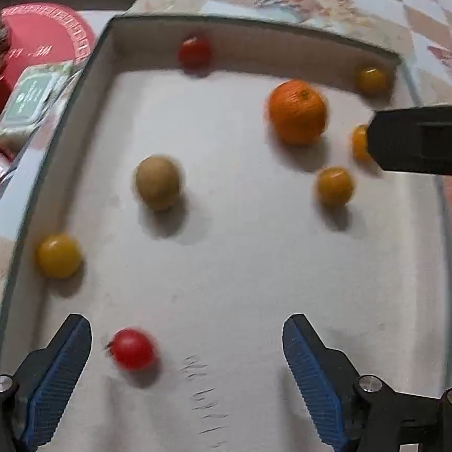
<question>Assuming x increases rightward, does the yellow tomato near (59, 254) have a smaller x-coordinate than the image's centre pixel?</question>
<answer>yes</answer>
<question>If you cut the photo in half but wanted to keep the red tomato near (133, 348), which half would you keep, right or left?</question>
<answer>left</answer>
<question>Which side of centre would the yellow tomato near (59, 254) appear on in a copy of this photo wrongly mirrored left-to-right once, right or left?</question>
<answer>right</answer>
